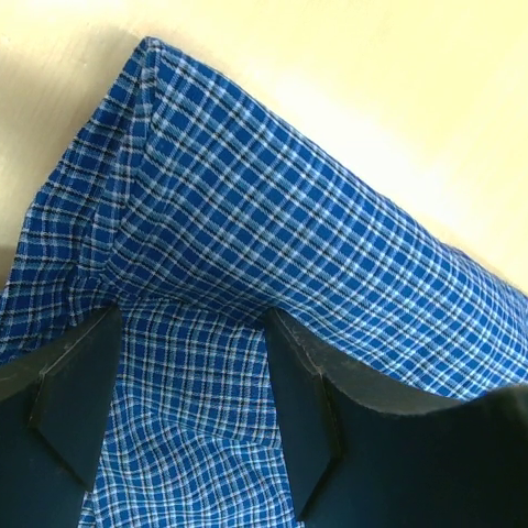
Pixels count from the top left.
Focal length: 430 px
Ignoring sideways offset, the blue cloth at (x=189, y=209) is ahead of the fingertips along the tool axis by 1.6 cm.
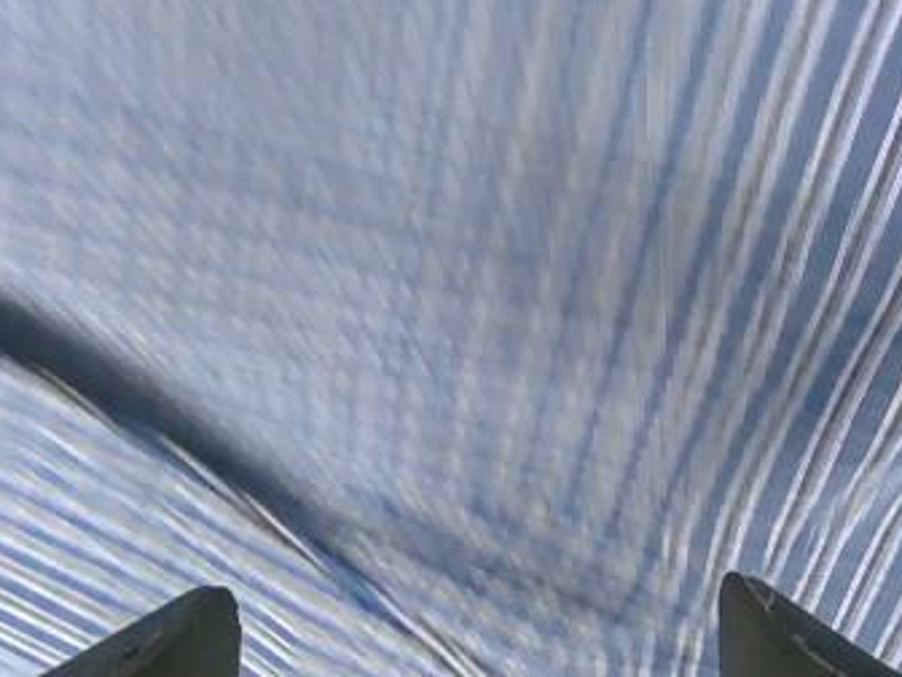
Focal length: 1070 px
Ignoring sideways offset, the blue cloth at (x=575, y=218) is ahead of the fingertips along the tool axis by 6.0 cm.
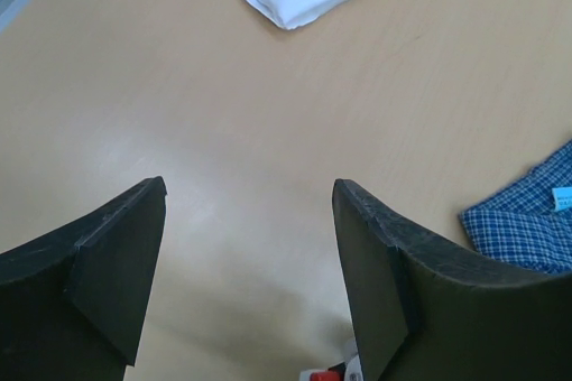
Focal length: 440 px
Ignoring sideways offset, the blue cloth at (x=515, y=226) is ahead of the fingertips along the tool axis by 8.2 cm.
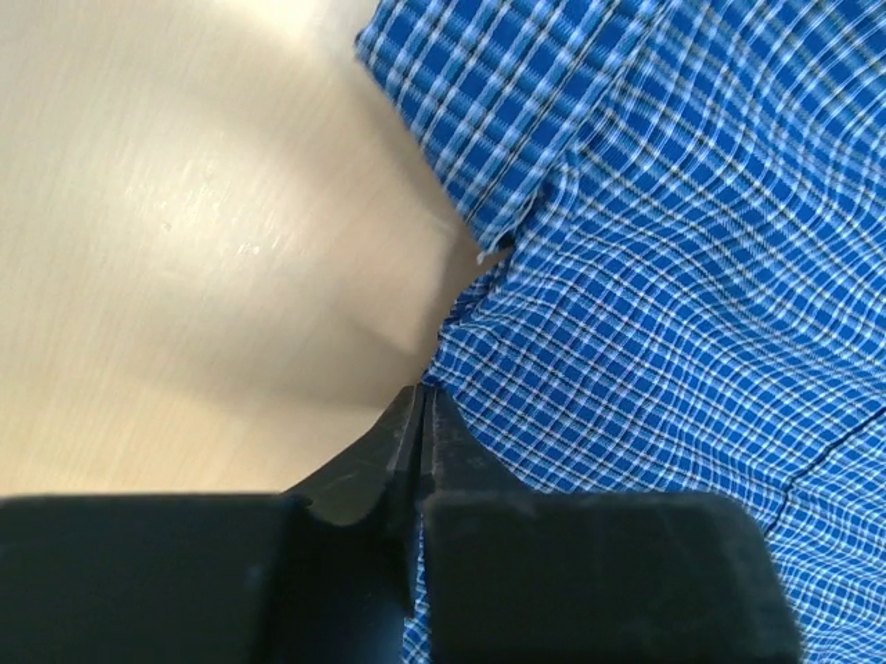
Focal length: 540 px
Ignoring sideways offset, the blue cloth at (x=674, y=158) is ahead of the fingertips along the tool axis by 3.0 cm.
